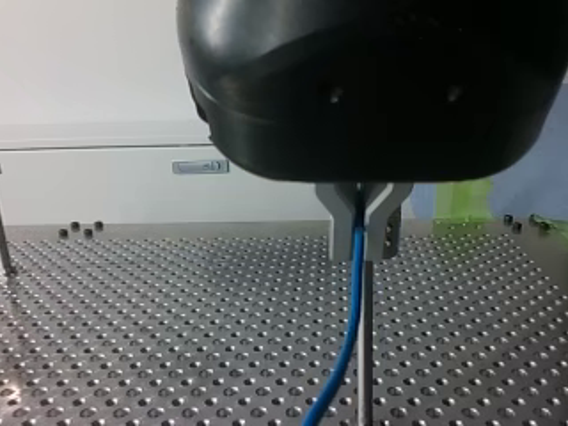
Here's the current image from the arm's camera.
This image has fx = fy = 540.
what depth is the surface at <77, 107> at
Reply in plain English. The camera is 139 centimetres from the surface at <77, 107>.
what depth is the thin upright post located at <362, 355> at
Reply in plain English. The camera is 27 centimetres from the thin upright post located at <362, 355>.
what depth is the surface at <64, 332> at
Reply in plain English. The camera is 42 centimetres from the surface at <64, 332>.
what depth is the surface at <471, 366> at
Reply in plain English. The camera is 34 centimetres from the surface at <471, 366>.
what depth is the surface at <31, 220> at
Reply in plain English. The camera is 120 centimetres from the surface at <31, 220>.
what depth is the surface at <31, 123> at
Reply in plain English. The camera is 141 centimetres from the surface at <31, 123>.
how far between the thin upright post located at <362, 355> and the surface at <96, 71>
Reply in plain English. Looks like 127 centimetres.
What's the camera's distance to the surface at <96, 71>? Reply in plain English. 136 centimetres.
